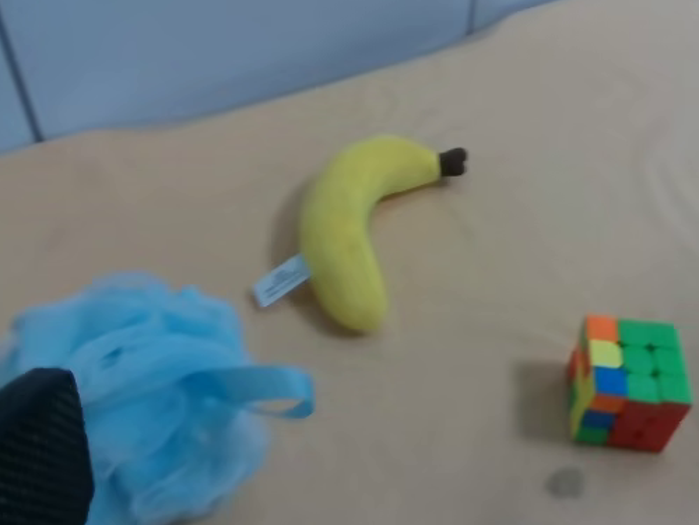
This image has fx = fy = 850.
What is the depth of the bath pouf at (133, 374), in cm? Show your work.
Real span: about 12.5 cm
Opposite edges: (81, 293), (217, 502)
Span in pixels = sqrt((217 - 81)^2 + (502 - 293)^2) = 249 px
Distance = focal length * real span / span in pixels = 850 * 12.5 / 249 = 42.7 cm
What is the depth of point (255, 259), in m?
0.588
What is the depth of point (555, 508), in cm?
48.7
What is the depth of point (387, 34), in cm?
76.8
